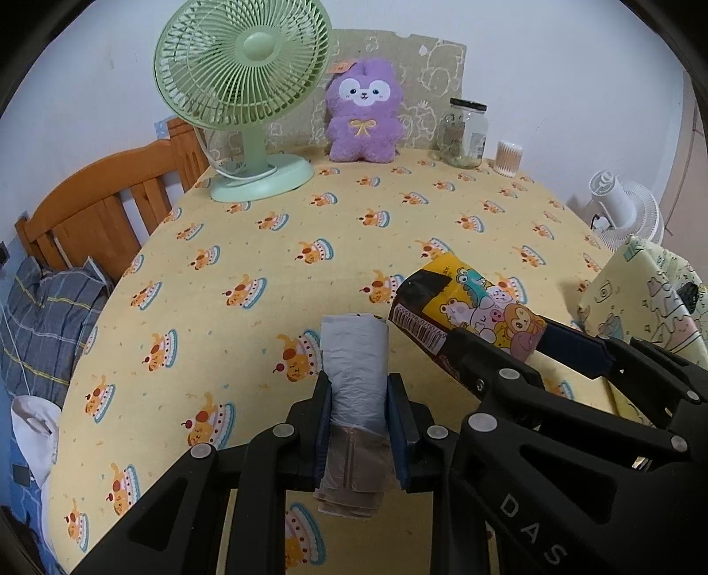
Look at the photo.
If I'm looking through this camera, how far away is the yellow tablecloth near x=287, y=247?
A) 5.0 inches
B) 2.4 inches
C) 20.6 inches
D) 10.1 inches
D)
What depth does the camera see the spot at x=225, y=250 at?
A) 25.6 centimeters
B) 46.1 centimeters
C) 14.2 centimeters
A)
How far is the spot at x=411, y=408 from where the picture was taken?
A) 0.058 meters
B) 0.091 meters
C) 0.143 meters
B)
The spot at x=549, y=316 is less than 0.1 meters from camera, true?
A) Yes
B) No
B)
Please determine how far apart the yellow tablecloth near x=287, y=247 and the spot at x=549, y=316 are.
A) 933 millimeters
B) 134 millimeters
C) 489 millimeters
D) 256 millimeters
D)
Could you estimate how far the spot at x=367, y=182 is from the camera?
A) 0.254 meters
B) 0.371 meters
B)
